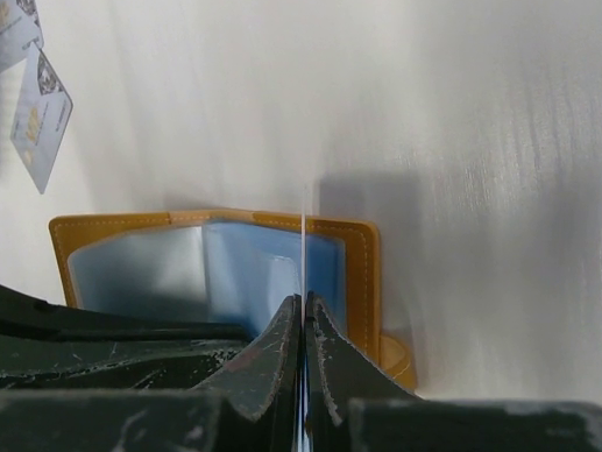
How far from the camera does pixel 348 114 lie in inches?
6.03

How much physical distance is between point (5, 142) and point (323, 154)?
28.9 cm

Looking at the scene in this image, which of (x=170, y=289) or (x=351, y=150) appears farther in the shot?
(x=170, y=289)

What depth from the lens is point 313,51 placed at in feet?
0.52

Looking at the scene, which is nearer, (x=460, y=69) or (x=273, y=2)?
(x=460, y=69)

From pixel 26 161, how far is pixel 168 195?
0.16 m

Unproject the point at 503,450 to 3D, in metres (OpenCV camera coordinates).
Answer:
(0.014, 0.016, 0.030)

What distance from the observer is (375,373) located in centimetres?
8.4

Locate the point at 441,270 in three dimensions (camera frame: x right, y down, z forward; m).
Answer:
(0.044, 0.014, 0.142)

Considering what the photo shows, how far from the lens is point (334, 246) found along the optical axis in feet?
0.51

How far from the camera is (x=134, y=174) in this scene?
241 millimetres

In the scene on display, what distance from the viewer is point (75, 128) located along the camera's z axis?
0.27m

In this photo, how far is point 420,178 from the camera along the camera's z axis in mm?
141

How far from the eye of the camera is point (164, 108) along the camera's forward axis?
0.705 feet

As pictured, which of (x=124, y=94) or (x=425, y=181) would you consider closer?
(x=425, y=181)

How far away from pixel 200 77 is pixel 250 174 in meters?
0.05

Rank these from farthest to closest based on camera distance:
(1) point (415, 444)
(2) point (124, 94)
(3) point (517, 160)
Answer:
(2) point (124, 94)
(3) point (517, 160)
(1) point (415, 444)

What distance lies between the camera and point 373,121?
0.15 metres

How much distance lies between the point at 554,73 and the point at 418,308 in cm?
7.9

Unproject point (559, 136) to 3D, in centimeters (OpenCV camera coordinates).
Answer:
(6.6, -2.3, 11.4)

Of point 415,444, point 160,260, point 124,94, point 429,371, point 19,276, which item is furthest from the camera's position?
point 19,276

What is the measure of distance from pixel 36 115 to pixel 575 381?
325 mm

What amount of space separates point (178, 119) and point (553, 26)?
0.15 metres
